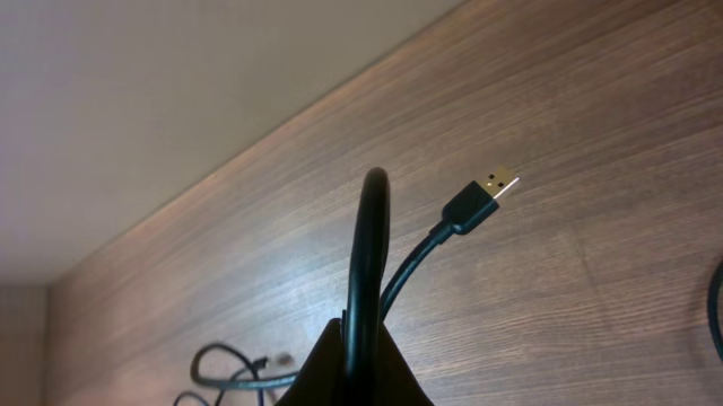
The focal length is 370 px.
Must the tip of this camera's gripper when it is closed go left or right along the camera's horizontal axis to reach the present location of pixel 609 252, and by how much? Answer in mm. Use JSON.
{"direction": "right", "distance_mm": 218}

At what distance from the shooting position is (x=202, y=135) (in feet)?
1.777

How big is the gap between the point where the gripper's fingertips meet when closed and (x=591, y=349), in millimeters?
305

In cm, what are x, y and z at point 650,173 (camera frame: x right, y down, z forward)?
(24.9, -2.5, 30.8)

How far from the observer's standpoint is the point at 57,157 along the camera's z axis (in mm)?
503

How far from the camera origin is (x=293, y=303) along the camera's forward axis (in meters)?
0.486

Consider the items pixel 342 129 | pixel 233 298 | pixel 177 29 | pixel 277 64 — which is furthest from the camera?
pixel 233 298

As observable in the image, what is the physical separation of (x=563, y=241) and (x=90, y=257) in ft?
3.030

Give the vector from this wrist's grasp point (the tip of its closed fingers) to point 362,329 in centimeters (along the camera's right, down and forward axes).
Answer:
(0.1, -1.0, -2.3)

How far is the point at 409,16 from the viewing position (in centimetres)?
43.7

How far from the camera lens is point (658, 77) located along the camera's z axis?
318 millimetres

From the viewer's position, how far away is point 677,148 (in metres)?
0.302

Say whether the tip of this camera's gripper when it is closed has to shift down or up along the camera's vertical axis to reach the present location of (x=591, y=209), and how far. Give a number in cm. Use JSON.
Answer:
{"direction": "up", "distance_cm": 2.9}

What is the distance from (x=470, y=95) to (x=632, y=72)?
0.146 meters

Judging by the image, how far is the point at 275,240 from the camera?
52.5 centimetres

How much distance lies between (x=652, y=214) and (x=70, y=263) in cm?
104.4

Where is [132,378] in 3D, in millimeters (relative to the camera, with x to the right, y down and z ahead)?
(-400, 314, 645)

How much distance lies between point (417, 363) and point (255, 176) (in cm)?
35.7

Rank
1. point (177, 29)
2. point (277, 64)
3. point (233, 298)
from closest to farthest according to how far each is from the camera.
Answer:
point (177, 29) < point (277, 64) < point (233, 298)

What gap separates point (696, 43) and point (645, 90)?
0.050 meters

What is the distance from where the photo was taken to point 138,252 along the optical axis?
2.334 feet

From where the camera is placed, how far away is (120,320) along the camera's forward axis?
0.700 m

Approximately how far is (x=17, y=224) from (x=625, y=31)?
2.986 feet

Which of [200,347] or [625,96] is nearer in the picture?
[625,96]

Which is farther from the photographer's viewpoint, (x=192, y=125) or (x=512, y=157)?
(x=192, y=125)

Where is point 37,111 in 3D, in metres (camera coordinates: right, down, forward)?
(-0.374, -0.107, 0.424)
